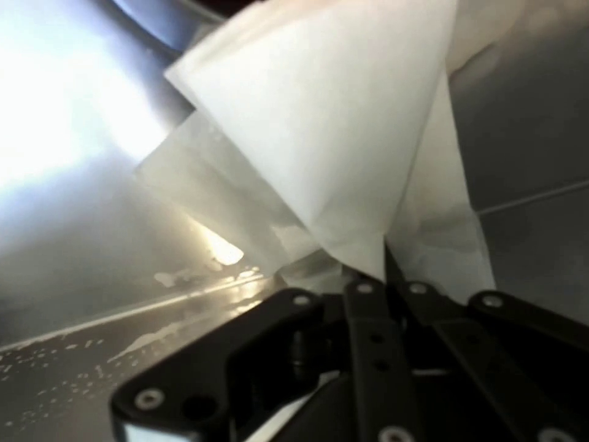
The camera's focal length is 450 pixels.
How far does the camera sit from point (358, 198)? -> Approx. 0.141 m.
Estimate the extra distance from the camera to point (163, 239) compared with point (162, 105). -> Approx. 0.036 m.
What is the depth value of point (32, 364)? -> Approx. 0.195 m.
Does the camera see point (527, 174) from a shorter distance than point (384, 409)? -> No.
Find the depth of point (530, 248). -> Approx. 0.185 m.
